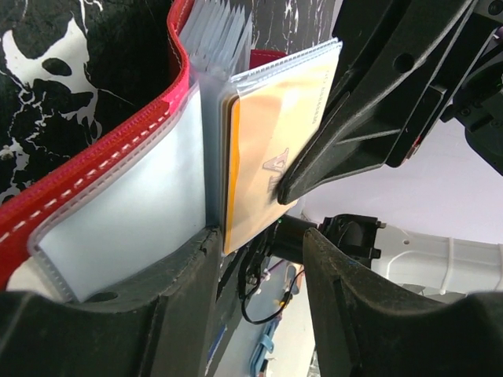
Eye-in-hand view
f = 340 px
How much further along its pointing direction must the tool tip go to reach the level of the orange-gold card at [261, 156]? 1 cm
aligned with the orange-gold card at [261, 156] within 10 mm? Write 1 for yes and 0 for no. 0
